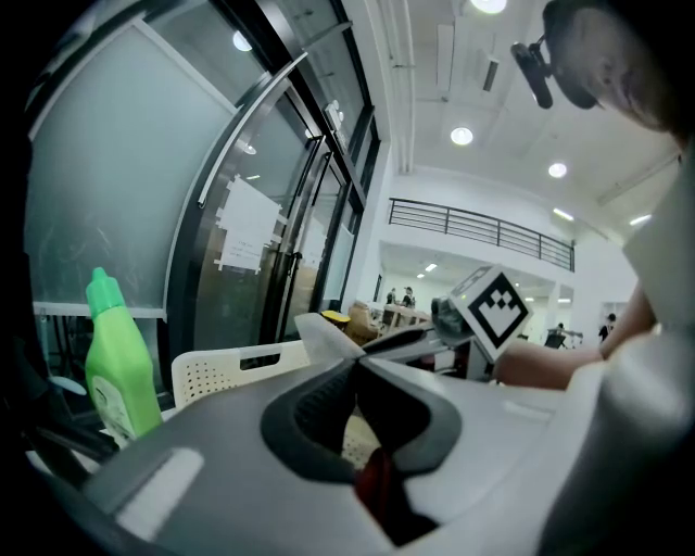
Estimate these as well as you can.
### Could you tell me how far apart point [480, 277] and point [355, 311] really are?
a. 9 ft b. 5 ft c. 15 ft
a

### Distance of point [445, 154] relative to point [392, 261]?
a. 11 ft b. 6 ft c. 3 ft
a

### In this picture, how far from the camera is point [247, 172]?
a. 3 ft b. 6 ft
a

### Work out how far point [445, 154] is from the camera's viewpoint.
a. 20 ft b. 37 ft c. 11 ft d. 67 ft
c

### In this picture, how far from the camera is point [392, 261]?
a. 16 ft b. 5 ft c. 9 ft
a

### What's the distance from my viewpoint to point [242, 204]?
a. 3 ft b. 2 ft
a

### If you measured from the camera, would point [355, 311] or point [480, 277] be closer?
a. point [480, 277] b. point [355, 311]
a

